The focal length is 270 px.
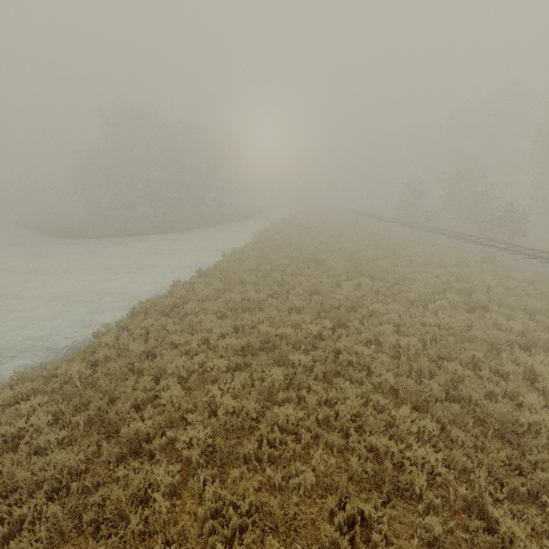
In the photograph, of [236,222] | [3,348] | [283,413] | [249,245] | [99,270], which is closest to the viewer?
[283,413]

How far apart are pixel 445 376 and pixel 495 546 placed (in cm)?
392

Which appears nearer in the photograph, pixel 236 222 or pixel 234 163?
pixel 236 222

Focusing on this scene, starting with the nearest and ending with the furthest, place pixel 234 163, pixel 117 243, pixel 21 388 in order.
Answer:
pixel 21 388
pixel 117 243
pixel 234 163

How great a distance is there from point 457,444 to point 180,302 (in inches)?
409

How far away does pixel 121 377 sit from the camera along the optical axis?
24.0ft

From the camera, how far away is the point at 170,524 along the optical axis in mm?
4133

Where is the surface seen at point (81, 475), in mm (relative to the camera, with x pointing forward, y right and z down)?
(4859, -3424, 3561)

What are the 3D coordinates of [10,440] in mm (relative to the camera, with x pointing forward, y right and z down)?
(5504, -5289, 3328)

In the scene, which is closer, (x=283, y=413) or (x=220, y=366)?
(x=283, y=413)

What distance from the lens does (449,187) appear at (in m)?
31.3

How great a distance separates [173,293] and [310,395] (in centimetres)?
867

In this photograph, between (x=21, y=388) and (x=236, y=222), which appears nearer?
(x=21, y=388)

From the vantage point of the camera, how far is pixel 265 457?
5.05m

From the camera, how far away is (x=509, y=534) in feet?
12.5

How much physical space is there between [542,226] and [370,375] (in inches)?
1348

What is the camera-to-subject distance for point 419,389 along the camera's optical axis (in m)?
6.83

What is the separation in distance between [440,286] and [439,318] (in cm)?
368

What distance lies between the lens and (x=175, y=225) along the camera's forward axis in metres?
35.0

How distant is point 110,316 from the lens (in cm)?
1177

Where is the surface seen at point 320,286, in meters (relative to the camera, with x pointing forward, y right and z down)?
(12.69, 2.12, 0.54)
